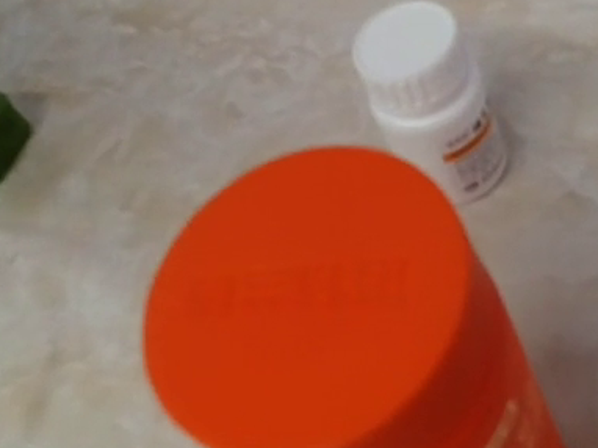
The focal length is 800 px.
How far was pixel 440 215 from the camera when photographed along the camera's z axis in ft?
0.359

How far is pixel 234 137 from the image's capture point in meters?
0.299

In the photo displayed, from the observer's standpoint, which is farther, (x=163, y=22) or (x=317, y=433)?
(x=163, y=22)

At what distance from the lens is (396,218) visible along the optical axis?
11.2 centimetres

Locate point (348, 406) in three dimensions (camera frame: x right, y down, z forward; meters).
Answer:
(0.006, 0.023, 0.100)

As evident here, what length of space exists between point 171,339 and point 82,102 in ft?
0.848

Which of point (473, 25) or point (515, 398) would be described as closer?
point (515, 398)

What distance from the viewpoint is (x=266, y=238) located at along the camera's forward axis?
12.0cm

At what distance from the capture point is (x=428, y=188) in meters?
0.113

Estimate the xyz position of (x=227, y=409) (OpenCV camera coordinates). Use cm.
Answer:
(-1.0, 2.5, 10.6)

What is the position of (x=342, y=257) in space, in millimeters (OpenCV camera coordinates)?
(6, 5, 112)

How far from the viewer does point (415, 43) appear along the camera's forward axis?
204 mm

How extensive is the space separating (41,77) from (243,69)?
0.396 ft

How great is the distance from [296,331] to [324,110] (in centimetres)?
18.7

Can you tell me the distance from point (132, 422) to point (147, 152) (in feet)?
0.373

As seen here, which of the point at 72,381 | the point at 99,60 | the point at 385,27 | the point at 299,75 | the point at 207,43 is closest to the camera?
the point at 385,27

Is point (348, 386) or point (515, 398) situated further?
point (515, 398)

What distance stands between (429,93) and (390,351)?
11.5 cm

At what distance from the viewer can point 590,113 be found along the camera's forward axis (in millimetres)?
239

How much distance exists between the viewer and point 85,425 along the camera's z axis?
25.1cm

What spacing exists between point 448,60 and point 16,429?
0.610 ft

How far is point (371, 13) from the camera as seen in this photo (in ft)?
1.008

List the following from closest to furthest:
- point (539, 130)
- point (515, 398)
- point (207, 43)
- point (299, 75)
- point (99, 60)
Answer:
point (515, 398), point (539, 130), point (299, 75), point (207, 43), point (99, 60)
